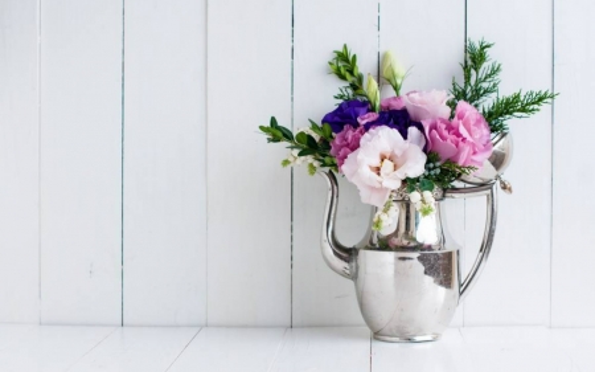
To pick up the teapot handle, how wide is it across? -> About 0.07 metres.
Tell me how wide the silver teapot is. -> About 0.21 metres.
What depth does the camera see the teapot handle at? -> About 1.51 metres.
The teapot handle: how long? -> About 0.13 metres.
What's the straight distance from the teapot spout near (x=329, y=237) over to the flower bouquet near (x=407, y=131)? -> About 0.17 metres.
